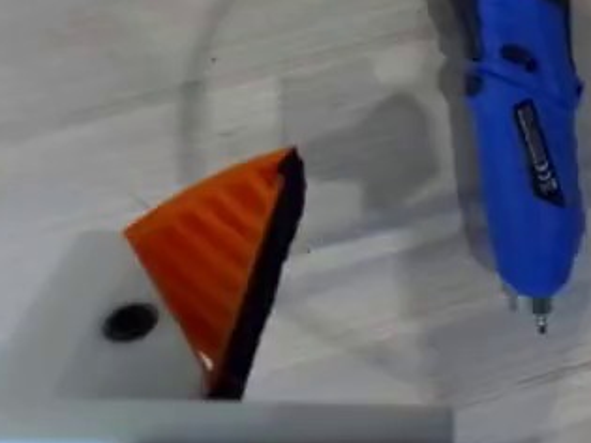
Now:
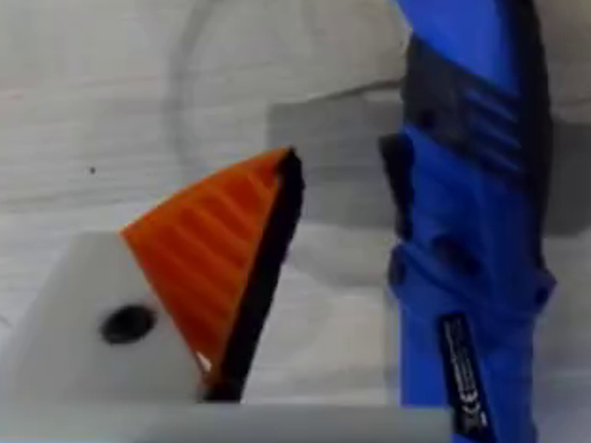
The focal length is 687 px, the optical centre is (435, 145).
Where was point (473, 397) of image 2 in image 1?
[545, 166]
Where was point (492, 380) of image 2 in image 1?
[556, 151]
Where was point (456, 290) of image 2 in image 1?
[524, 84]
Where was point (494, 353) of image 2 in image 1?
[555, 130]
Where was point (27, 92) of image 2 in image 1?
[157, 1]
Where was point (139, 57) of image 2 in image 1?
out of view
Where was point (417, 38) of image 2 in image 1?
out of view
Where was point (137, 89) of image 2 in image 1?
out of view
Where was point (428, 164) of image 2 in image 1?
out of view
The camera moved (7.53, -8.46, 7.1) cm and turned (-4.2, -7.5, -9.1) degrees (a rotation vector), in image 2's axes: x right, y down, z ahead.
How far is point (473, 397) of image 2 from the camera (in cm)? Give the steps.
In image 1: (545, 166)
Lens distortion: small
Without the rotation = (545, 166) rotated by (4.2, 7.5, 9.1) degrees = (638, 141)
Shift in y = 141 - 397 = -256 px
Pixels from centre = 141 - 145 = -4 px
Depth = (focal length · move down - pixels from centre · move ahead) / shift = (687 · (-8.46) - (-4) · 7.1) / (-256) = (-5812.02 - (-28.4)) / (-256) = -5783.62 / (-256) = 22.6 cm
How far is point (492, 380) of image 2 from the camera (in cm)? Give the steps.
In image 1: (556, 151)
Lens distortion: small
Without the rotation = (556, 151) rotated by (4.2, 7.5, 9.1) degrees = (653, 127)
Shift in y = 127 - 380 = -253 px
Pixels from centre = 127 - 145 = -18 px
Depth = (focal length · move down - pixels from centre · move ahead) / shift = (687 · (-8.46) - (-18) · 7.1) / (-253) = (-5812.02 - (-127.8)) / (-253) = -5684.22 / (-253) = 22.5 cm
